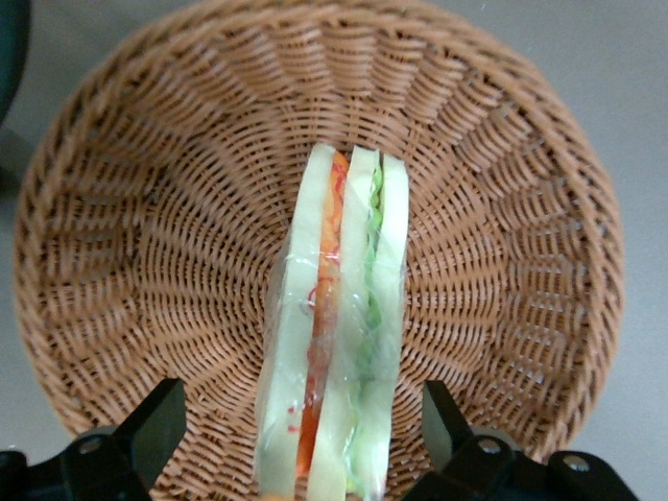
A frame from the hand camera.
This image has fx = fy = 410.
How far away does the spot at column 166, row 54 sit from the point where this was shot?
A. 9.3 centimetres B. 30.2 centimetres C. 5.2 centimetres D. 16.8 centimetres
D. 16.8 centimetres
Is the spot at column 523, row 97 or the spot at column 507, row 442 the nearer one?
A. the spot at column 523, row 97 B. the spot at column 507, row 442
B. the spot at column 507, row 442
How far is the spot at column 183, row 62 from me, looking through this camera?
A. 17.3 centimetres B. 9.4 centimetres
A. 17.3 centimetres
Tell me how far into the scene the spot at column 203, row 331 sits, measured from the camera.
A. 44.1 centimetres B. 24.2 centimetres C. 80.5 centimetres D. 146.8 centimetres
B. 24.2 centimetres
